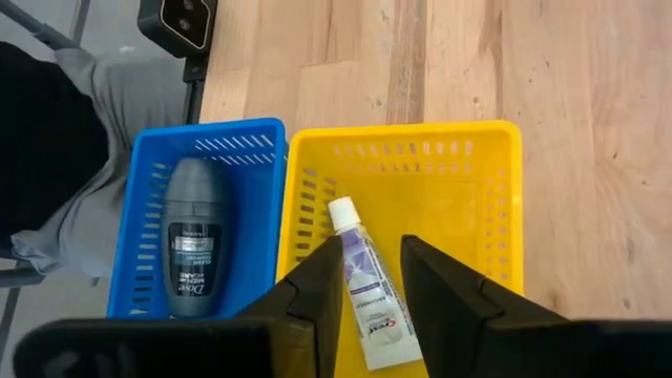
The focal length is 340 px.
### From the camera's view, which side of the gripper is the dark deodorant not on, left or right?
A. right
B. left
A

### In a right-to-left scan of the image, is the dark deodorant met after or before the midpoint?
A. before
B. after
B

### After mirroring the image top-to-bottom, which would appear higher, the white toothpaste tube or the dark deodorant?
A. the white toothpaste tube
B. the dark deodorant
A

